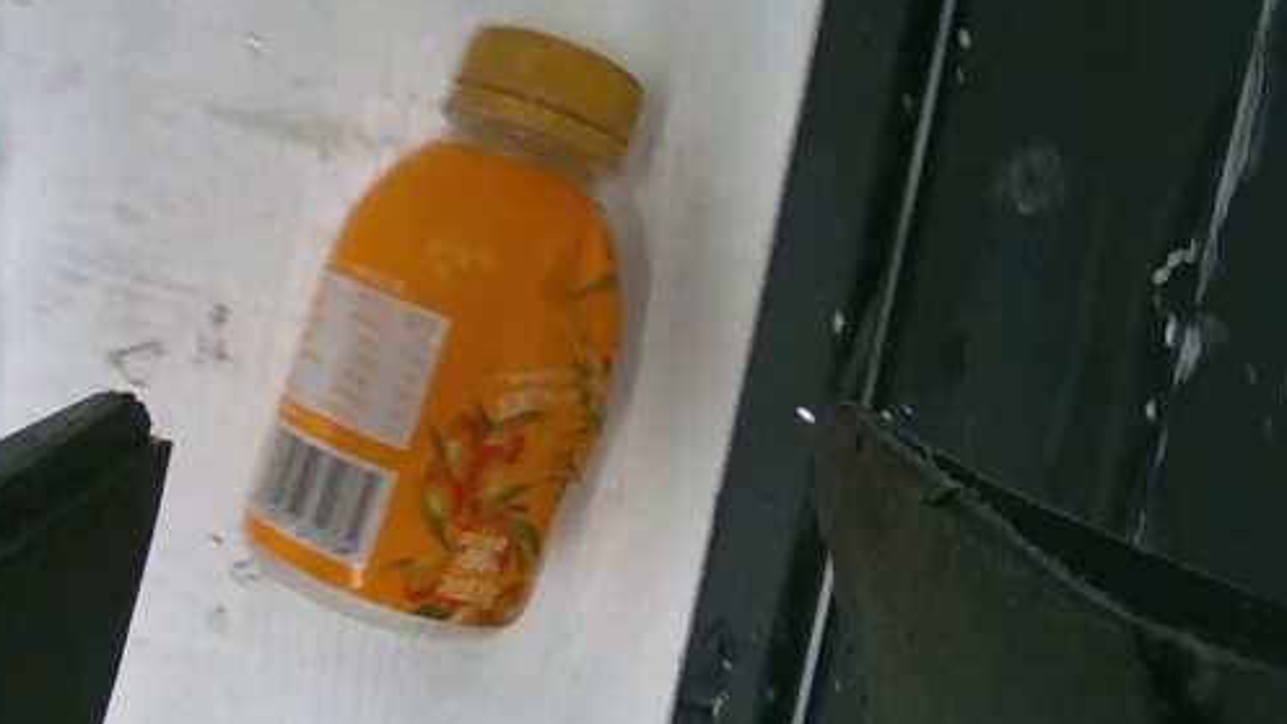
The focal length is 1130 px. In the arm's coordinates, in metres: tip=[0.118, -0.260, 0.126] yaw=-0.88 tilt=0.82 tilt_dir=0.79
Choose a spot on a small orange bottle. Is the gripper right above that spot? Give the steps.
Small orange bottle: at (445, 408)
Where the gripper would land: (529, 360)
Offset right in the picture: about -0.015 m
Offset up in the picture: about -0.009 m
Picture right, in the arm's axes = (cos(yaw), sin(yaw)) = (cos(-0.88), sin(-0.88)) = (0.637, -0.771)
Picture up, in the arm's axes = (-sin(yaw), cos(yaw)) = (0.771, 0.637)
Move = offset right * picture right + offset up * picture up = -0.015 * (0.637, -0.771) + (-0.009) * (0.771, 0.637) = (-0.016, 0.006) m
Target = tip + move = (0.118, -0.260) + (-0.016, 0.006) = (0.102, -0.254) m
Distance to move = sqrt((-0.016)^2 + 0.006^2) = 0.017 m
Lined up (within 0.02 m)? 0.017 < 0.02, so yes
